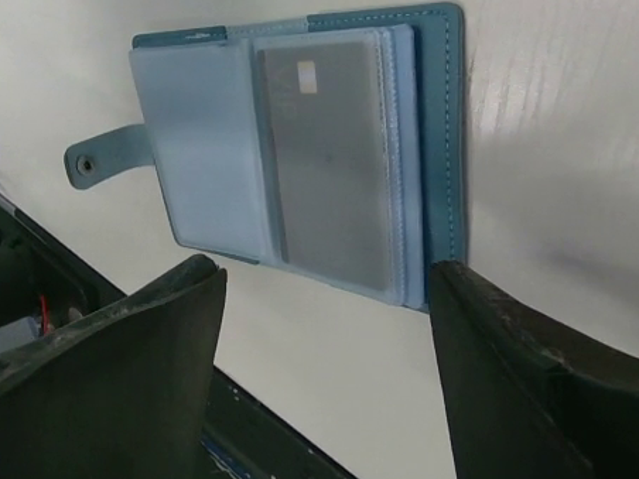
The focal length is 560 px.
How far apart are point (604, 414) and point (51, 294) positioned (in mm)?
462

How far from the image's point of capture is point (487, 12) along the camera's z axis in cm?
14.8

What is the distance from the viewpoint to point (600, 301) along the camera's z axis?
0.155m

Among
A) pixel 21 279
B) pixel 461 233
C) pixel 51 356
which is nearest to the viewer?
pixel 51 356

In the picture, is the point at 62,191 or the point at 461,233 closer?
the point at 461,233

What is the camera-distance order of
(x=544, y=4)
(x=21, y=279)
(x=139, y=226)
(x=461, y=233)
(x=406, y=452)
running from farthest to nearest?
(x=21, y=279) → (x=139, y=226) → (x=406, y=452) → (x=461, y=233) → (x=544, y=4)

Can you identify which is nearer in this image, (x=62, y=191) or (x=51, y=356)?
(x=51, y=356)

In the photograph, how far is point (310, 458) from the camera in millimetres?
285

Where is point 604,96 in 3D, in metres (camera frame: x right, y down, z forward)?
(0.072, -0.036, 0.136)

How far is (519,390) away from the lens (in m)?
0.077

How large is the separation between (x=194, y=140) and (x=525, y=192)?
143 mm

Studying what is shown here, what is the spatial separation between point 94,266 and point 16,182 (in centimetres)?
12.1

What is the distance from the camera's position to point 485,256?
175mm

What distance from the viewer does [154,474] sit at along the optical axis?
9.4cm

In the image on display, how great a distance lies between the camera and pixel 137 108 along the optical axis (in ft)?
0.939

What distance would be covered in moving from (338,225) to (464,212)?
0.156ft

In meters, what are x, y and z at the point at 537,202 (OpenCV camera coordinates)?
(0.063, -0.011, 0.157)

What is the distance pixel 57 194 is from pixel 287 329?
23.1 cm

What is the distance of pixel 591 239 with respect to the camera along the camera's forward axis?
150 millimetres

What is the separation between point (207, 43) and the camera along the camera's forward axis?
0.218 metres

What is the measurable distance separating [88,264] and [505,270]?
0.320 meters

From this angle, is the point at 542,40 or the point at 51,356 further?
the point at 542,40

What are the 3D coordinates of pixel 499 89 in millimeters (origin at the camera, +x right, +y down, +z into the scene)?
(51, -43, 154)
